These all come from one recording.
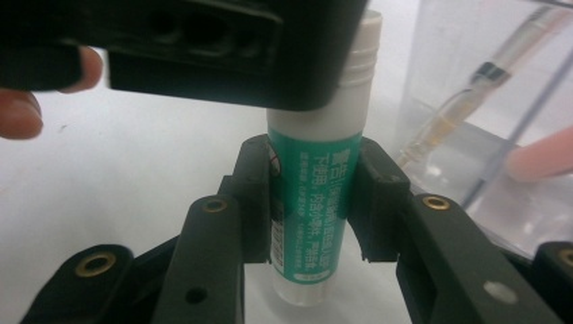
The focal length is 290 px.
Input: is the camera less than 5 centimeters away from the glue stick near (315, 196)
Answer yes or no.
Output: no
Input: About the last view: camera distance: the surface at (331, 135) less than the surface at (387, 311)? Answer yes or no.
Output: yes
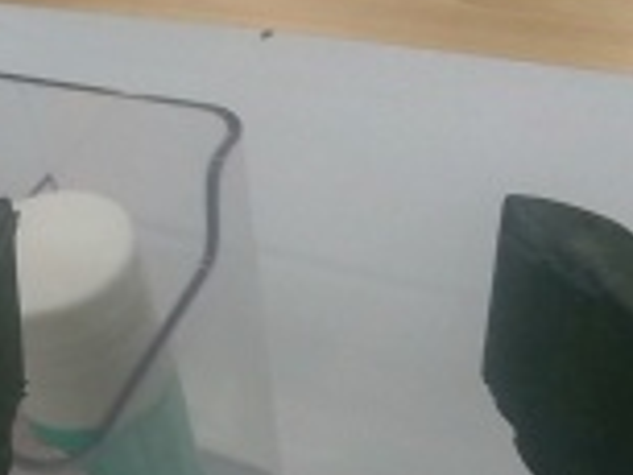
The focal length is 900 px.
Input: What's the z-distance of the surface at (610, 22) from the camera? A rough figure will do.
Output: I'd say 39 centimeters.
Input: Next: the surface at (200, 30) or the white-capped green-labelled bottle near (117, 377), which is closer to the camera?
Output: The white-capped green-labelled bottle near (117, 377) is closer to the camera.
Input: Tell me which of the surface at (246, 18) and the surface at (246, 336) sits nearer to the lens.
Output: Closer: the surface at (246, 336)
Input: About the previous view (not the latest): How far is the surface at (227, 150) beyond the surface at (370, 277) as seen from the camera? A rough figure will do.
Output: My estimate is 6 centimeters.
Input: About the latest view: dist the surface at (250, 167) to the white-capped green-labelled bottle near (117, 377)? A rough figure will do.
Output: That's roughly 17 centimeters.
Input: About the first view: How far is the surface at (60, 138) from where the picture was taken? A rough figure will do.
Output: 22 centimeters or so.
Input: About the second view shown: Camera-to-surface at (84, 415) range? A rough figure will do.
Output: Close to 13 centimeters.
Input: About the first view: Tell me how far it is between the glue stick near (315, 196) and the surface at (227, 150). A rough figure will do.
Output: I'd say 12 centimeters.
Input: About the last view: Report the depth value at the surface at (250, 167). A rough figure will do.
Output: It's about 30 centimeters away.
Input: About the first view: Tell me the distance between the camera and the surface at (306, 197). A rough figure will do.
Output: 9 centimeters, roughly.
